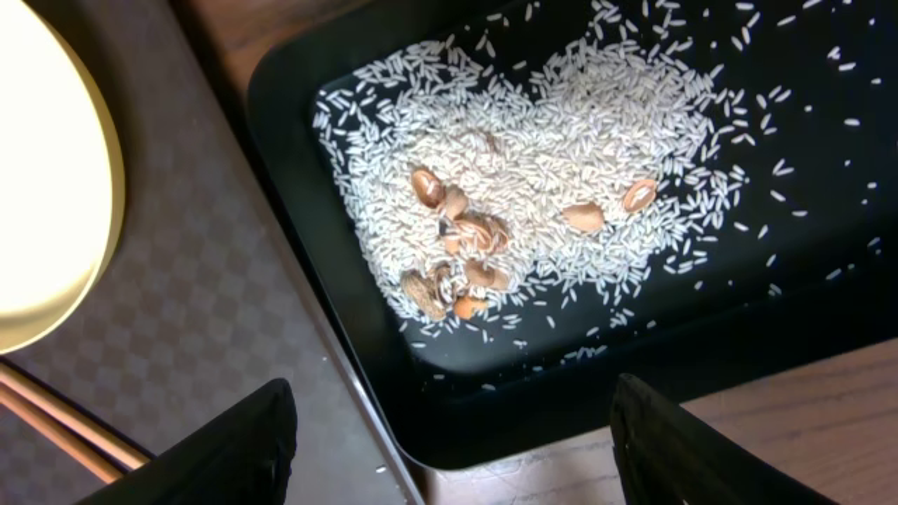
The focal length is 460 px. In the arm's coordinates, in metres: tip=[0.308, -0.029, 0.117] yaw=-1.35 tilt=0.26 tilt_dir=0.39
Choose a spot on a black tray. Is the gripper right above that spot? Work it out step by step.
Black tray: at (734, 335)
Spot straight below the gripper: (457, 279)
Error right in the image: about 0.128 m
Error up in the image: about -0.024 m
Image right, in the arm's axes = (cos(yaw), sin(yaw)) = (cos(-1.35), sin(-1.35)) = (0.219, -0.976)
Image up, in the arm's axes = (-sin(yaw), cos(yaw)) = (0.976, 0.219)
Move = error right * image right + error up * image up = 0.128 * (0.219, -0.976) + (-0.024) * (0.976, 0.219) = (0.005, -0.130) m
New position = tip + move = (0.308, -0.029) + (0.005, -0.130) = (0.313, -0.159) m
Distance to move = sqrt(0.005^2 + (-0.130)^2) = 0.130 m
Lined up (within 0.02 m)? 0.130 >= 0.02, so no
